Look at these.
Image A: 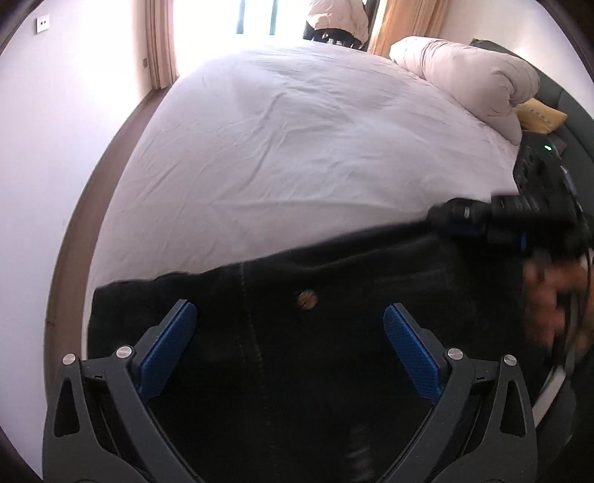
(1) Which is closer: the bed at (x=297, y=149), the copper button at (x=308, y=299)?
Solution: the copper button
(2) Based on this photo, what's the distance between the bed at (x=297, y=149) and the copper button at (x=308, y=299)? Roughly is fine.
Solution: approximately 15 centimeters
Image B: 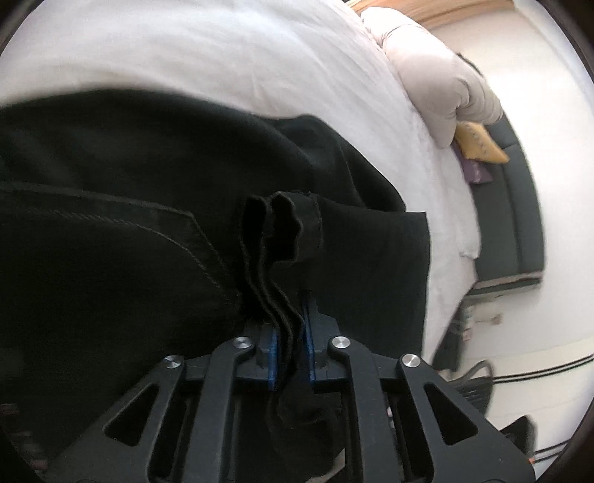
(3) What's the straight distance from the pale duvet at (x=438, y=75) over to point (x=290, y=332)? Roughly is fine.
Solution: approximately 108 centimeters
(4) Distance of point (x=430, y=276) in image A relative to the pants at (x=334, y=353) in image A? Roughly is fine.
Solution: approximately 10 centimeters
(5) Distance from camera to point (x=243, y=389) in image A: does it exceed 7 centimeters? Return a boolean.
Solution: true
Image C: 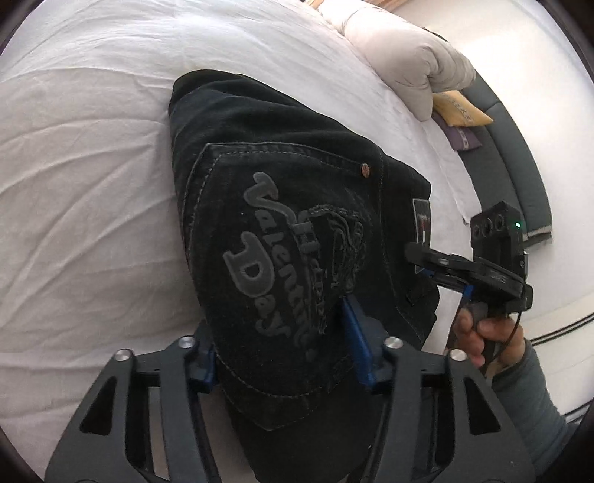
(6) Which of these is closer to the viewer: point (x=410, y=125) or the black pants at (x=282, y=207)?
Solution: the black pants at (x=282, y=207)
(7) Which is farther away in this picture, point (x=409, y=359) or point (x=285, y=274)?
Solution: point (x=285, y=274)
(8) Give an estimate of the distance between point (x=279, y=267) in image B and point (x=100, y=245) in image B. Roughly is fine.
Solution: approximately 8 centimeters
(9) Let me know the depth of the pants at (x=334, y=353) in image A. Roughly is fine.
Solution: approximately 12 centimeters
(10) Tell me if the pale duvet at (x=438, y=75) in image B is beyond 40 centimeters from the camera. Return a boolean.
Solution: true
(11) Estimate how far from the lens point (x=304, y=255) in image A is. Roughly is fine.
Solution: approximately 15 centimeters
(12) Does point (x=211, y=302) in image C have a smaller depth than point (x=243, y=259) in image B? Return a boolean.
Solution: true
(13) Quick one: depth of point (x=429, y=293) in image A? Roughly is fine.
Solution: approximately 15 centimeters
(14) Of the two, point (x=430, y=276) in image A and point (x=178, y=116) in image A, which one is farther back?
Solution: point (x=178, y=116) in image A
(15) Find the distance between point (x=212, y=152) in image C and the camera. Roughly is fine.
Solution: approximately 9 centimeters
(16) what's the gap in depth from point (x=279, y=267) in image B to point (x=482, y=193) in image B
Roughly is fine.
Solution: approximately 97 centimeters
